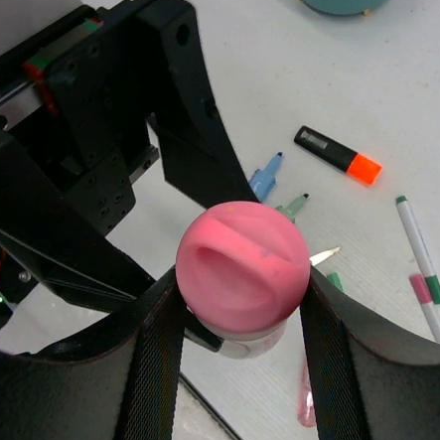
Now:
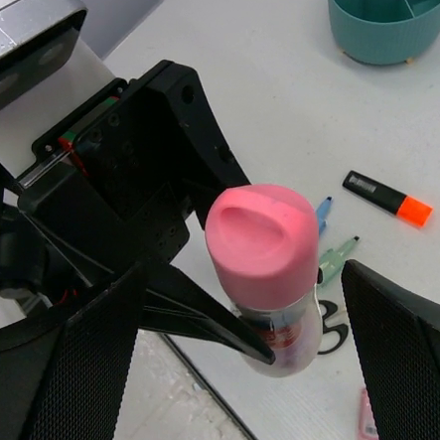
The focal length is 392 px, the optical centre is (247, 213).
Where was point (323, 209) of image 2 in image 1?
[273, 164]
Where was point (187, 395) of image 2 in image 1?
hidden
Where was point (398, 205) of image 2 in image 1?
[349, 162]
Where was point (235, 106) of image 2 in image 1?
hidden
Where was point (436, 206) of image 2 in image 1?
[385, 164]
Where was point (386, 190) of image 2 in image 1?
[338, 147]
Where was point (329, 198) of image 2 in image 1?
[279, 153]
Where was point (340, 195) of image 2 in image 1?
[291, 150]
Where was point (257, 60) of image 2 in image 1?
[208, 1]
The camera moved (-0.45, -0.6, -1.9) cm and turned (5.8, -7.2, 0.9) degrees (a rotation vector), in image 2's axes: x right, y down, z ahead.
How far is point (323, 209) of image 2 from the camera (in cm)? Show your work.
In image 1: (273, 164)
Lens distortion: small
Without the rotation = (273, 164) rotated by (-5.8, 7.2, -0.9) degrees = (322, 203)
Disparity in y = 203 - 209 = -6 px, too small to triangulate
Depth by eye ≈ 47.5 cm
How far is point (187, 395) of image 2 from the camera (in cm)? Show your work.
In image 1: hidden, so can't triangulate
Depth by eye ≈ 45.3 cm
